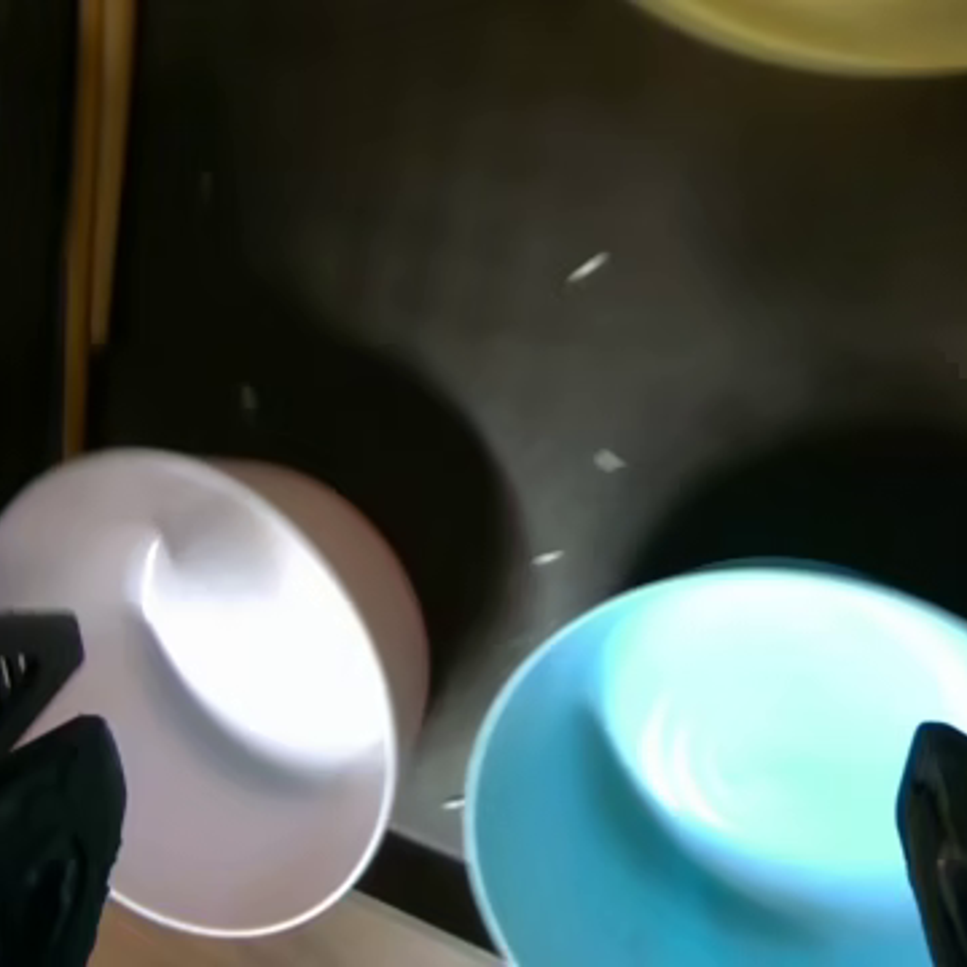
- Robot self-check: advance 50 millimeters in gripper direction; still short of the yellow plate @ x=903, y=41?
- Yes.
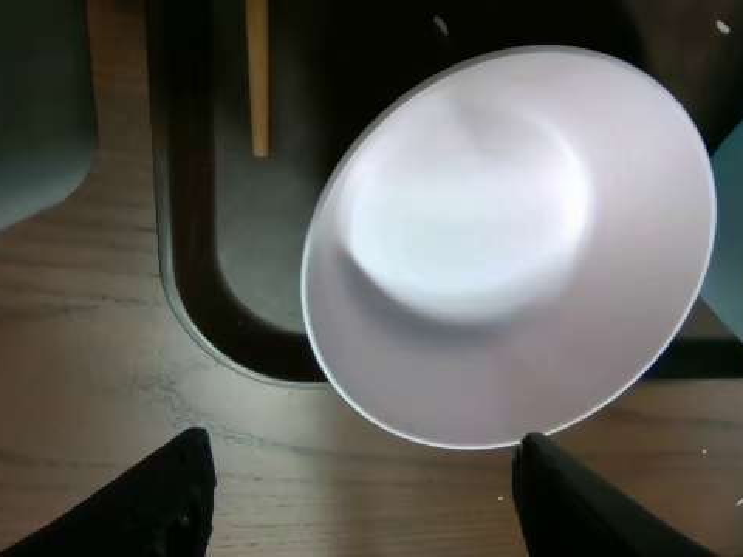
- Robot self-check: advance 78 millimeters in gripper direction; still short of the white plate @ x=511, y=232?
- Yes.
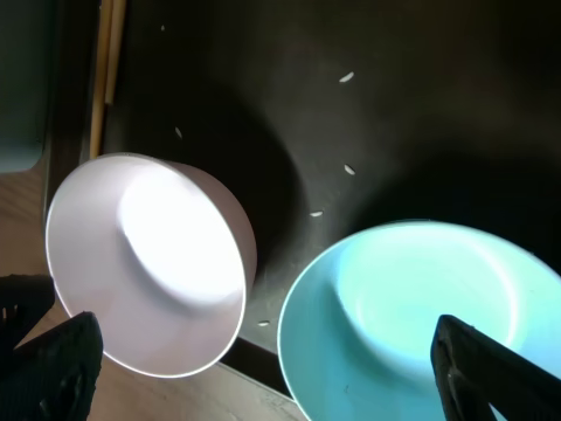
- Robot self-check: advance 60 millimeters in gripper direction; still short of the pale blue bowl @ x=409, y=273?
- Yes.
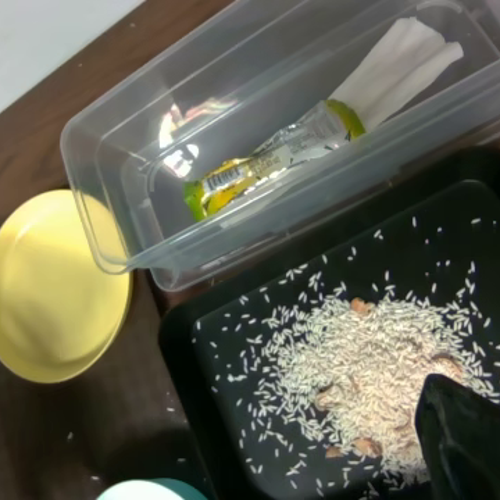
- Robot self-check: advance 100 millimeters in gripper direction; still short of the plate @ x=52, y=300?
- Yes.
